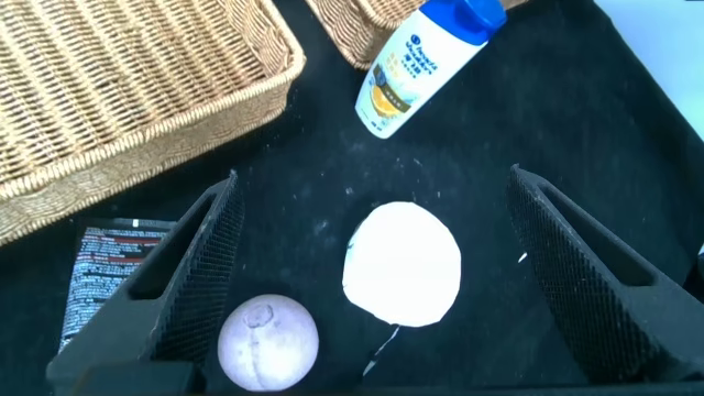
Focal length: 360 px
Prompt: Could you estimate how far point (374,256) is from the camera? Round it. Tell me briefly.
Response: Roughly 29 centimeters.

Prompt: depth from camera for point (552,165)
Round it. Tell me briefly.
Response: Somewhere near 46 centimeters.

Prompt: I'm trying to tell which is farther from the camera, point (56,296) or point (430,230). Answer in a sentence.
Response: Point (430,230) is further.

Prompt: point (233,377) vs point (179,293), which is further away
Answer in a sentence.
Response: Point (233,377) is the more distant one.

